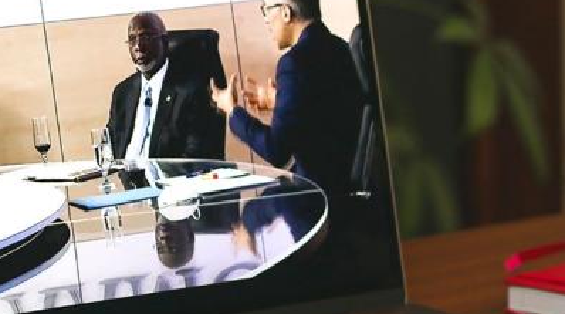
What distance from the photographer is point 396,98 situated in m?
2.47

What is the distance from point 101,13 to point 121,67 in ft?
0.13

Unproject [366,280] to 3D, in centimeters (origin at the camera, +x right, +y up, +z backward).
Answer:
(6, -9, -99)

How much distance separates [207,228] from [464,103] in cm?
169

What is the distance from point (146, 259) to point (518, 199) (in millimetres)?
1784

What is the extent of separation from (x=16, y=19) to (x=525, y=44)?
1793 mm

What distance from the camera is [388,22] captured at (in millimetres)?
2472

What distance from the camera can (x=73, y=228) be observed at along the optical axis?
35.5 inches

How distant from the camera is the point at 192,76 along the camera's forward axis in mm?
956

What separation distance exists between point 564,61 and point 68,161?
6.20ft

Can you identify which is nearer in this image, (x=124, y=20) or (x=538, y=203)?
(x=124, y=20)

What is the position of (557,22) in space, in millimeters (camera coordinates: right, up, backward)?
(503, 248, -2606)

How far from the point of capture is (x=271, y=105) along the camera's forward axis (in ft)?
3.20

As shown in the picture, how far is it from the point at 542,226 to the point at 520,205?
1323mm

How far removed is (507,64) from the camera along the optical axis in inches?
94.2

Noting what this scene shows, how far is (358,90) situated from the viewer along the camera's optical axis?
1013 millimetres

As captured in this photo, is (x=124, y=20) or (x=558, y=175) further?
(x=558, y=175)

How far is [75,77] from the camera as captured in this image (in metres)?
0.91

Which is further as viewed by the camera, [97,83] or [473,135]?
[473,135]

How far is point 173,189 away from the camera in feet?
3.06

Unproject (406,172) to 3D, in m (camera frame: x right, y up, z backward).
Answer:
(0.20, -0.03, -2.33)
